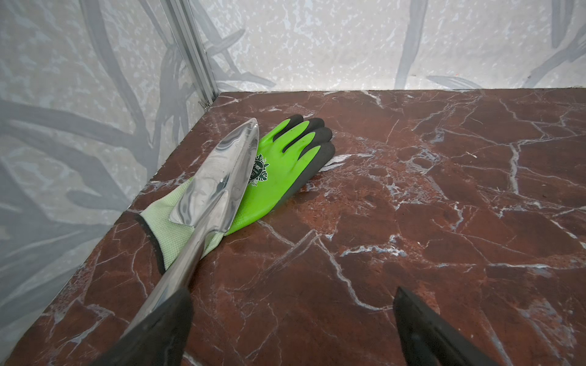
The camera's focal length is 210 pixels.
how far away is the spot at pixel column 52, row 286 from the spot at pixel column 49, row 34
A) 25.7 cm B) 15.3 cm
A)
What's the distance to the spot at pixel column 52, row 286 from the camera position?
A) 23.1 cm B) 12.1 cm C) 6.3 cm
A)
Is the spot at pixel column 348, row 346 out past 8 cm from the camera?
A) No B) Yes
B)
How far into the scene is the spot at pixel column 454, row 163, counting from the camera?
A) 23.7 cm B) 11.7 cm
A)
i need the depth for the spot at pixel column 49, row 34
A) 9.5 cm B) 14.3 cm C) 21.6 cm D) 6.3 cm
C)
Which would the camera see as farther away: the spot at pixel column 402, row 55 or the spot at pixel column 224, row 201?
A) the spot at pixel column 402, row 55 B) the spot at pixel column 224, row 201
A)
